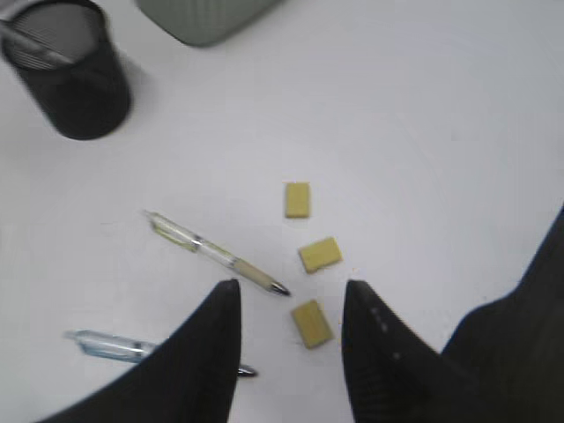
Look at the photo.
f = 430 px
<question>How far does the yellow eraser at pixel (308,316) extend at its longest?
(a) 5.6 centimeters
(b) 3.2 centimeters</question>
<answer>b</answer>
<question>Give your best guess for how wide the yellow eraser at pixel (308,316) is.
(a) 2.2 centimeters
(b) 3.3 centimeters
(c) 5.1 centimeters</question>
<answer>a</answer>
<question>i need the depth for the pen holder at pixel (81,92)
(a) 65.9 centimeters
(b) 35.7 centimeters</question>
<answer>b</answer>
